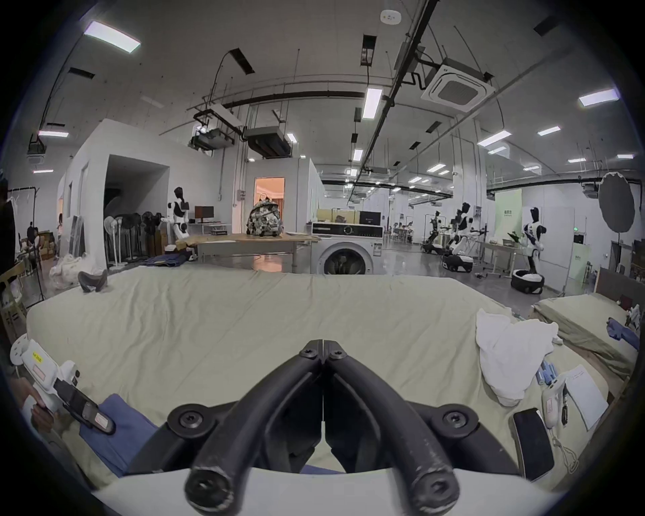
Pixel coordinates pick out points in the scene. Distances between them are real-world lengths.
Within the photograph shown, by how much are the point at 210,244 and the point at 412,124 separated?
8412mm

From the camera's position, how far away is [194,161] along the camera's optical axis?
445.6 cm

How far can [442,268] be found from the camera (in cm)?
403.2

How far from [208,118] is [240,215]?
3494mm

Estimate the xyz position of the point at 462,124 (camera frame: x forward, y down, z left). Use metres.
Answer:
(3.812, -4.054, -4.252)

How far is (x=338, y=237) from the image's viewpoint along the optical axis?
1517 mm

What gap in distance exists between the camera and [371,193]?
745.0cm

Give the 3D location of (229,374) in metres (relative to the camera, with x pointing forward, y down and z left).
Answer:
(0.305, 0.230, 0.185)

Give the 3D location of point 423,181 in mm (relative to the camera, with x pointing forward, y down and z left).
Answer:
(7084, -3298, -4360)

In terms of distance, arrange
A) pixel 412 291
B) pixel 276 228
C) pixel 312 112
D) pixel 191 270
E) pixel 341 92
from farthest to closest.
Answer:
pixel 312 112
pixel 341 92
pixel 276 228
pixel 191 270
pixel 412 291

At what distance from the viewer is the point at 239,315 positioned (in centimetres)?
53.5

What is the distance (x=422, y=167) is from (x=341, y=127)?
389.4cm

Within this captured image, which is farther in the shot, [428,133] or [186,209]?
[428,133]

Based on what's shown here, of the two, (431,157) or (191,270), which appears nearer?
(191,270)

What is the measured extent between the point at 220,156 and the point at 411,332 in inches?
285.02

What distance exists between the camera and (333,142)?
7.355m

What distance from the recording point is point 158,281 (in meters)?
0.676

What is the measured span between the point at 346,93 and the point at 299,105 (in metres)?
3.195

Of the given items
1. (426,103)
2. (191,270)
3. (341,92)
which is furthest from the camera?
(426,103)

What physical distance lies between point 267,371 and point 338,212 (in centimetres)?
748.0

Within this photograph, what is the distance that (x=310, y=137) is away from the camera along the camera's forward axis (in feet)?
23.679

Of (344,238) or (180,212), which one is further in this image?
(180,212)

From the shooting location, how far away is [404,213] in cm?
714.0
